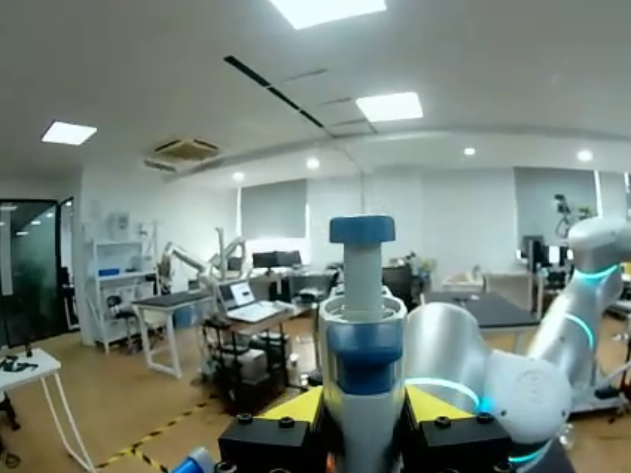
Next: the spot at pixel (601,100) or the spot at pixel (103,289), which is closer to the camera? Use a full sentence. Between the spot at pixel (601,100) and the spot at pixel (103,289), the lens is nearest to the spot at pixel (601,100).
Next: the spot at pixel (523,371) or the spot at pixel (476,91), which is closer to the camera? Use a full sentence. Between the spot at pixel (523,371) and the spot at pixel (476,91), the lens is nearest to the spot at pixel (523,371).
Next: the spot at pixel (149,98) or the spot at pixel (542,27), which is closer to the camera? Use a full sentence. Between the spot at pixel (149,98) and the spot at pixel (542,27), the lens is nearest to the spot at pixel (542,27).
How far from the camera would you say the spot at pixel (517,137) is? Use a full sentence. The range from the camera to the spot at pixel (517,137) is 3.17 m.
